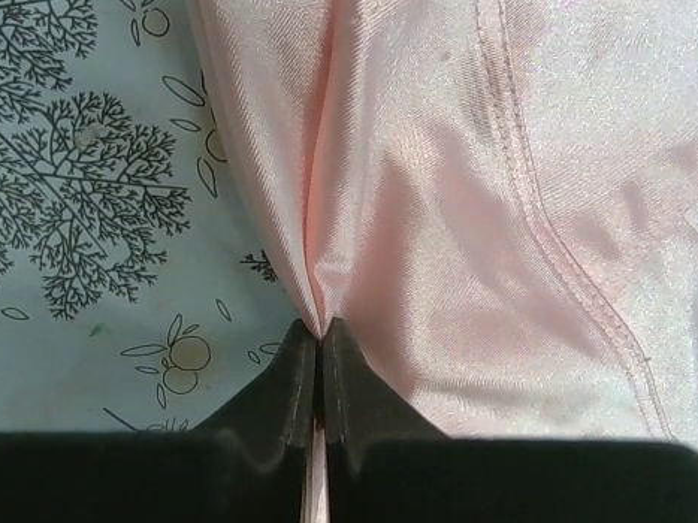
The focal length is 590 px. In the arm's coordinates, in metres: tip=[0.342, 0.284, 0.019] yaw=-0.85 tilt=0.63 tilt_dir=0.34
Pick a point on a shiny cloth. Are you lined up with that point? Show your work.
Shiny cloth: at (510, 123)
Spot straight below the gripper: (317, 327)
Error right in the picture ≈ 0.049 m
Error up in the picture ≈ 0.051 m
Picture right, in the arm's axes = (cos(yaw), sin(yaw)) = (cos(-0.85), sin(-0.85)) = (0.660, -0.751)
Picture up, in the arm's axes = (-sin(yaw), cos(yaw)) = (0.751, 0.660)
Move = error right * picture right + error up * picture up = 0.049 * (0.660, -0.751) + 0.051 * (0.751, 0.660) = (0.071, -0.003) m
Goal = tip + move = (0.342, 0.284) + (0.071, -0.003) = (0.413, 0.281) m
Length of the move = sqrt(0.071^2 + (-0.003)^2) = 0.071 m
Lined up (within 0.02 m)? 0.071 >= 0.02, so no
